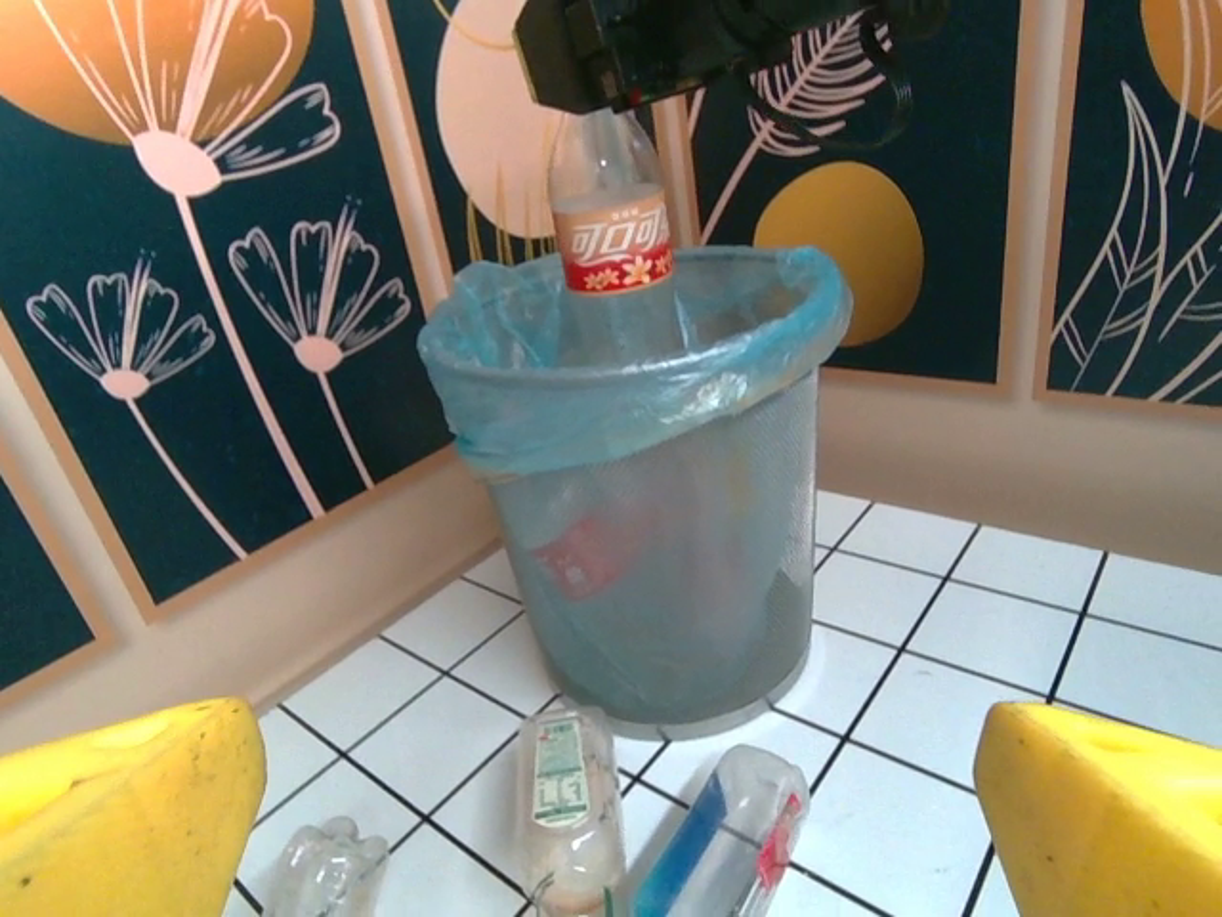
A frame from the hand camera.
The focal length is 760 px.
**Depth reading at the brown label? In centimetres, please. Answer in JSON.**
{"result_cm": 37.1}

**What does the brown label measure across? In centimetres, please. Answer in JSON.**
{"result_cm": 5.5}

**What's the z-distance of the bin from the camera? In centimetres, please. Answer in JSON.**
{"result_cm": 41.2}

